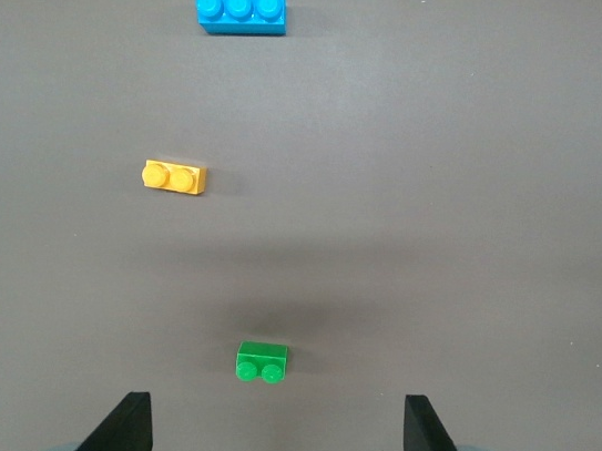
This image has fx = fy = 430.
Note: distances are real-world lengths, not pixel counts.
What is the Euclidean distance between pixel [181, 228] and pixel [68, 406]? Approximately 12.4 inches.
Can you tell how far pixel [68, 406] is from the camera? 23.8 inches from the camera.
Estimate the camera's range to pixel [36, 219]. The camera is 21.9 inches from pixel [36, 219].
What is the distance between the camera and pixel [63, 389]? It's about 23.7 inches away.
